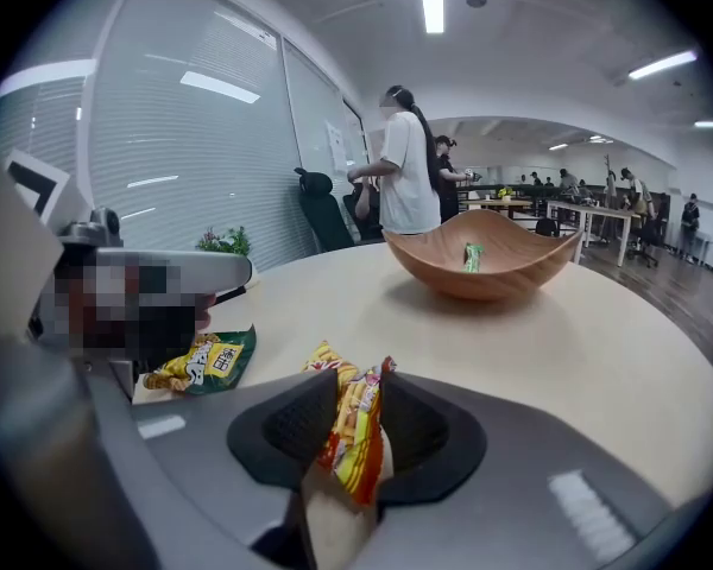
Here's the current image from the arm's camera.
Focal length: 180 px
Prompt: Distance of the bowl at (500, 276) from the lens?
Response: around 4.9 in

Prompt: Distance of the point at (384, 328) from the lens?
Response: around 7.9 in

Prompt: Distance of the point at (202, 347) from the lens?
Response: around 7.6 in

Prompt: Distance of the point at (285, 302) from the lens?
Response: around 12.7 in

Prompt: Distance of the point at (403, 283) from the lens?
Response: around 11.7 in

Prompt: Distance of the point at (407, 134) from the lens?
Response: around 29.2 in

